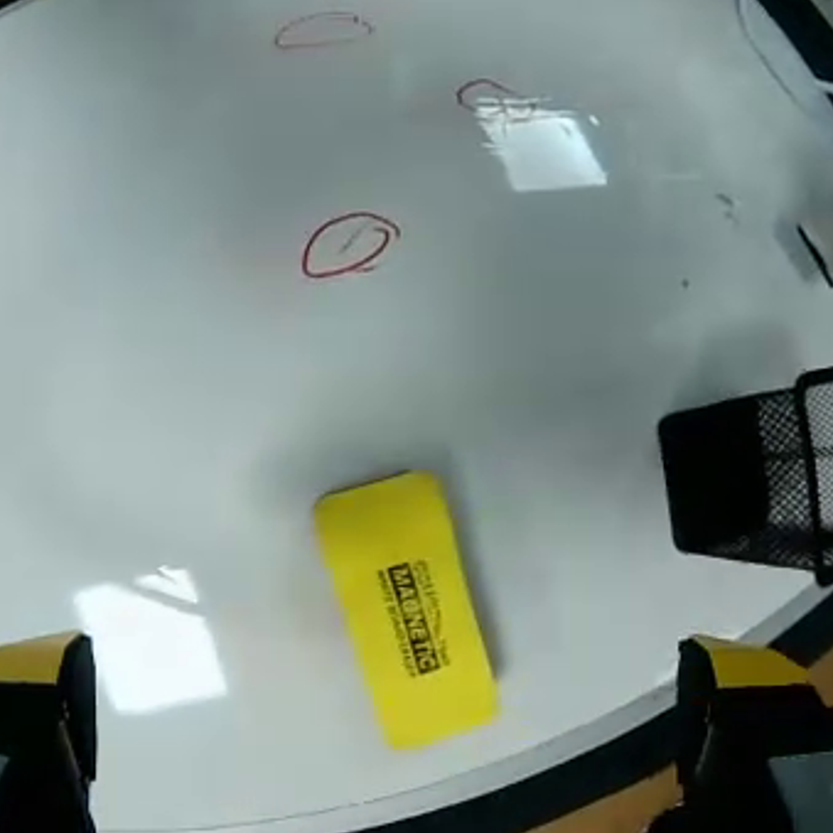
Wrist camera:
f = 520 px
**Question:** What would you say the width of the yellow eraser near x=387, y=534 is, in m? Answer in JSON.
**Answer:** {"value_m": 0.047}

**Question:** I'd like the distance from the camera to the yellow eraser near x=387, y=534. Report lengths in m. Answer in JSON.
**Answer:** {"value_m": 0.190}

